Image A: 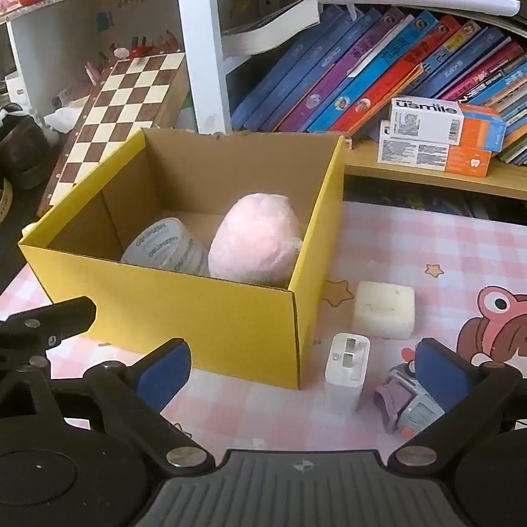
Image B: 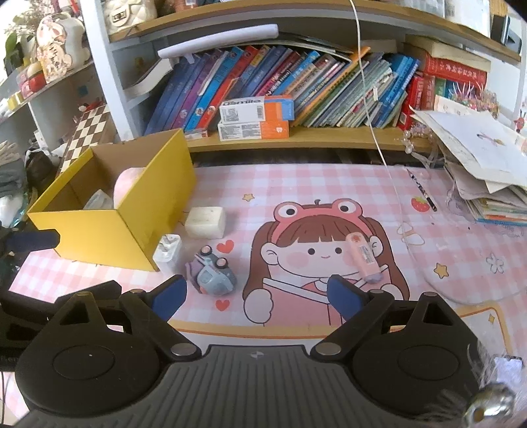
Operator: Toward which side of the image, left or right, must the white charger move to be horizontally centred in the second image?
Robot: right
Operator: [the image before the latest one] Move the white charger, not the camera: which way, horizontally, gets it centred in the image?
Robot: left
